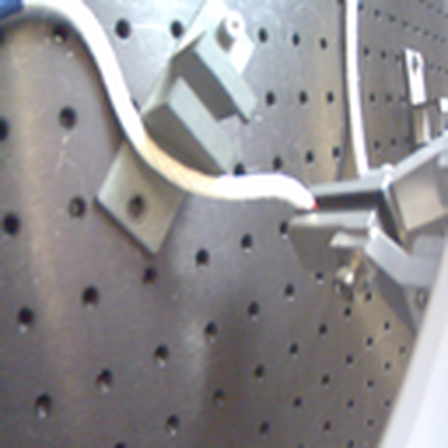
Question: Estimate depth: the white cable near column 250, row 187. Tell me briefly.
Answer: Maybe 0.134 metres.

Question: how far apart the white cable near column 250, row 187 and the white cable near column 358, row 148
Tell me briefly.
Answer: Straight line: 0.116 metres.

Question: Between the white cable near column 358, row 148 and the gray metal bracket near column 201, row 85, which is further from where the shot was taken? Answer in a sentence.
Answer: The white cable sits farther back.

